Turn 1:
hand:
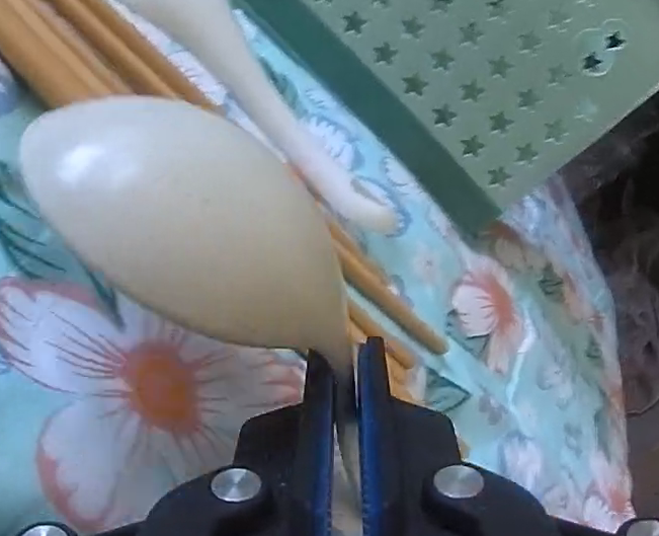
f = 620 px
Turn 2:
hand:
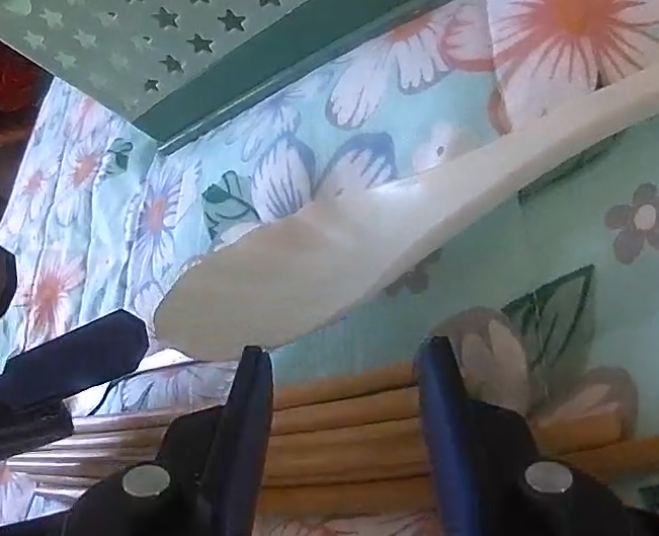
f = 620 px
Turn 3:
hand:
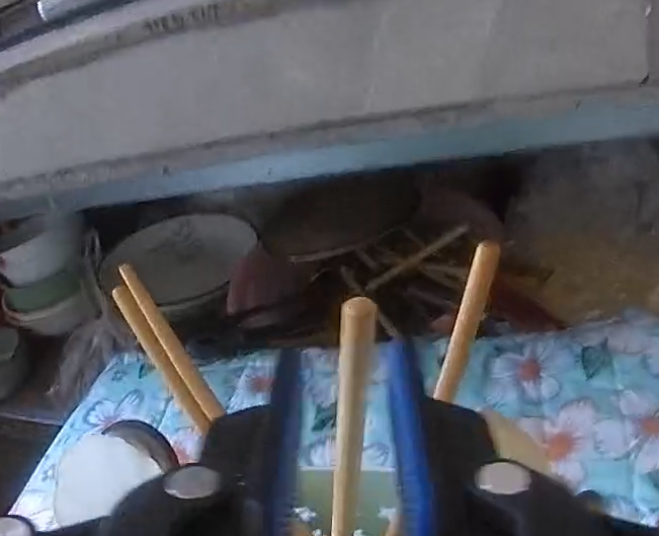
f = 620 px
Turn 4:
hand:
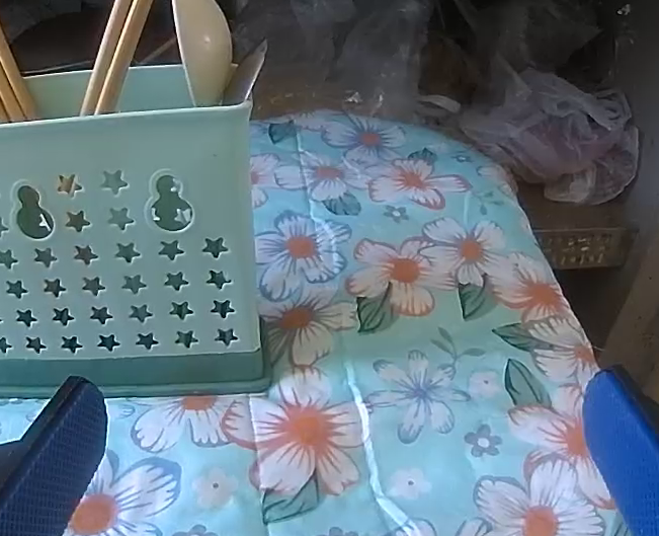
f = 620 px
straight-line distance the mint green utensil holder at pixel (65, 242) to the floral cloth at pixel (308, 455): 13.7 centimetres
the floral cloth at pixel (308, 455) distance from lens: 26.7 centimetres
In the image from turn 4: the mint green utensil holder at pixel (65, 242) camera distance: 24.0 centimetres
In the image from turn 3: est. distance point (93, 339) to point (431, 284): 40.1 centimetres
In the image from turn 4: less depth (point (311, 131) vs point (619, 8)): point (311, 131)
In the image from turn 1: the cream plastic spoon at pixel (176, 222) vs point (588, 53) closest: the cream plastic spoon at pixel (176, 222)
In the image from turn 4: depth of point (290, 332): 32.1 centimetres
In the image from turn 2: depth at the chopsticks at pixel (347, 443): 13.9 centimetres
